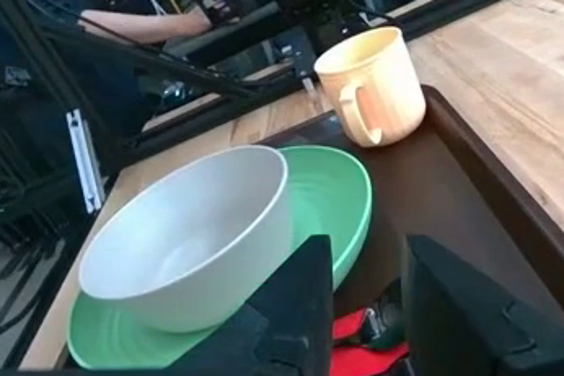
From the wrist camera, does the pale handle show up left or right of the gripper? Use a full sentence. Aligning the TCP with the pale handle requires a shift to the right.
How much more forward travel do the fingers need to be level with the pale handle? A rough figure will do. Use a full sentence. Only counting the approach direction, the pale handle is forward of the fingertip plane by 34cm.
What's the forward offset of the red napkin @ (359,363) from the fingertips along the tool axis? A rough figure will do. Use a full sentence. The gripper's remaining advance to be level with the red napkin is 14cm.
How far is the red napkin displaced vertically from the end effector's aim, in the end effector frame? A rough figure will do. Use a full sentence. Looking through the wrist camera, the vertical separation between the gripper's forward line and the red napkin is 15cm down.
